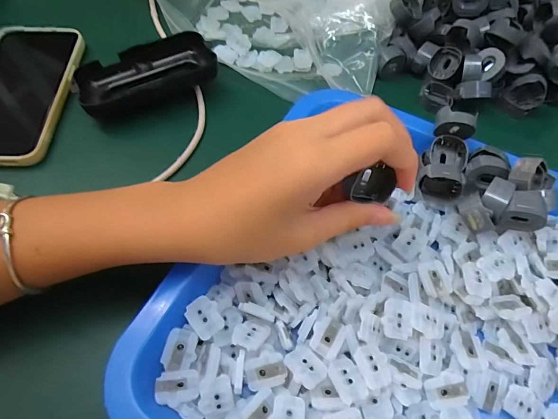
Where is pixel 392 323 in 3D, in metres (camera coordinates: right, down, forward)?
(0.062, 0.063, 0.202)

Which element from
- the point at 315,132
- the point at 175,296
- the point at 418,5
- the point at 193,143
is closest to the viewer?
the point at 315,132

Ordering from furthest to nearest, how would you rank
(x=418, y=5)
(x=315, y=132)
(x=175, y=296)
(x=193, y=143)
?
1. (x=418, y=5)
2. (x=193, y=143)
3. (x=175, y=296)
4. (x=315, y=132)

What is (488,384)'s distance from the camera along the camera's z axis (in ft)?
0.66

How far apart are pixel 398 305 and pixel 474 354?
4.9 cm

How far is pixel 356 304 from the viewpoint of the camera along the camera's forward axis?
21.1 cm

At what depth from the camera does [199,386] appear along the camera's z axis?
0.19 m

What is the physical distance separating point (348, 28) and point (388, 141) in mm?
201

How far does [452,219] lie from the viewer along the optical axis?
0.802 ft

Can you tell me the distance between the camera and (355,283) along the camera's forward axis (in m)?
0.22

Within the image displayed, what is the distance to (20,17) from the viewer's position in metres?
0.41

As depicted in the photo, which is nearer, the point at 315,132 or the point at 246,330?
the point at 315,132

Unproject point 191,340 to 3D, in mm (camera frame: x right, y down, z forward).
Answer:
(-47, 70, 198)

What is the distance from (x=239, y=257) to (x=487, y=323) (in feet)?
0.51

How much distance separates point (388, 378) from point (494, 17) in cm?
30.8

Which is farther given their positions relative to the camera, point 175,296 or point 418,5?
point 418,5

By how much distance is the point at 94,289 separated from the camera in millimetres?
248

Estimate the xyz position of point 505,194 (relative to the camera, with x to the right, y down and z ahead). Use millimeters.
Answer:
(136, -9, 221)

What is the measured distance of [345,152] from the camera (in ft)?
0.54

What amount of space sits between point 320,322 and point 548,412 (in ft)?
0.43

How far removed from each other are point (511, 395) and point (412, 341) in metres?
0.06

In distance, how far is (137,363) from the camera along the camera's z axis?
0.18m

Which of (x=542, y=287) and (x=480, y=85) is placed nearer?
(x=542, y=287)
